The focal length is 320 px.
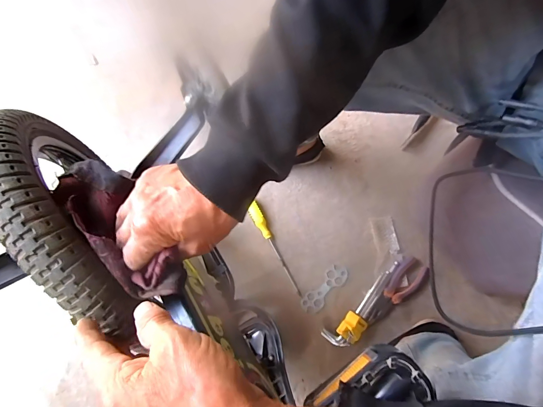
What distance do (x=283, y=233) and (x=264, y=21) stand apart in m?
0.732

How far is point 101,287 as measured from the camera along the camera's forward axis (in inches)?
9.83

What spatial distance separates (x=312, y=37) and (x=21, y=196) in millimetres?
245

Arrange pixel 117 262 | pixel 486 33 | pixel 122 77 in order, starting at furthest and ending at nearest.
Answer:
pixel 122 77 → pixel 486 33 → pixel 117 262

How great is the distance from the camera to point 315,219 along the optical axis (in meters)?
0.726

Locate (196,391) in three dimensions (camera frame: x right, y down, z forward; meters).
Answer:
(-0.039, 0.098, 0.164)

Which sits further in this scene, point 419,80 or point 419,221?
point 419,221

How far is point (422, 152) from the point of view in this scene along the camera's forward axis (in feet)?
2.554

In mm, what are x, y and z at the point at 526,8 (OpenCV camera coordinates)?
(236, -181, 293)

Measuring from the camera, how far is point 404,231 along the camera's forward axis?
0.722 metres

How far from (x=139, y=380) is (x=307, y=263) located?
56.1 cm

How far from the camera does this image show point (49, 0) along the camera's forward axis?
3.106 feet

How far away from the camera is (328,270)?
70.2 cm

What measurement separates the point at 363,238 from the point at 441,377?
425mm

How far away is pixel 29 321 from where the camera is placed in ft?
2.248

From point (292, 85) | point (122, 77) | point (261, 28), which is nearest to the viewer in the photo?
point (292, 85)

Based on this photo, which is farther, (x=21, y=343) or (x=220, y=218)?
(x=21, y=343)

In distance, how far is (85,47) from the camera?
35.34 inches

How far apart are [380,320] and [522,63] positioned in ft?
1.714

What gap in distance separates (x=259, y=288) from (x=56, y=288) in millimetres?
489

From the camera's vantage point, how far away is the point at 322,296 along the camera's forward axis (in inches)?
27.00

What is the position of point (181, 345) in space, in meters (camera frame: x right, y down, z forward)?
(-0.051, 0.081, 0.178)

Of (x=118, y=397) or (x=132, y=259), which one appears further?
(x=132, y=259)
